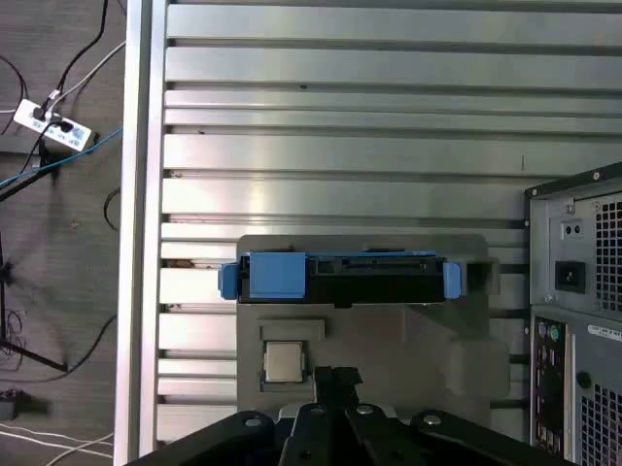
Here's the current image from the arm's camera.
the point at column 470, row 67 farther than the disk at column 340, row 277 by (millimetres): 162
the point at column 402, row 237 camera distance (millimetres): 336
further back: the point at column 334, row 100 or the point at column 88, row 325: point at column 88, row 325
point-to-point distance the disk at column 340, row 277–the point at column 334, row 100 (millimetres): 216
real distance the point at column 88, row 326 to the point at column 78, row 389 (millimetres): 196
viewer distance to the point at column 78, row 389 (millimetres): 1172
